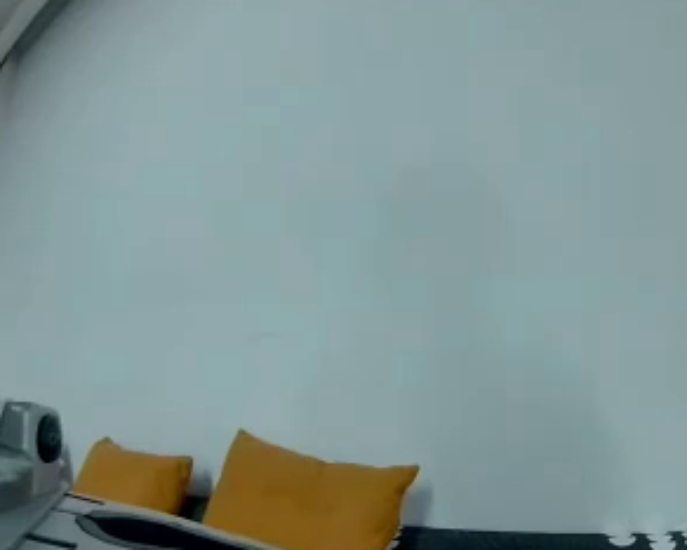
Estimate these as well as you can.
Quick one: depth of pixel 434,139? No need to be exact.

Roughly 629 mm from the viewpoint.

Quick one: depth of pixel 577,400? No need to be exact.

Roughly 472 mm from the viewpoint.

Quick one: depth of pixel 544,240? No need to be exact.

Roughly 532 mm from the viewpoint.

Quick one: depth of pixel 659,264? No need to be exact.

Roughly 454 mm from the viewpoint.

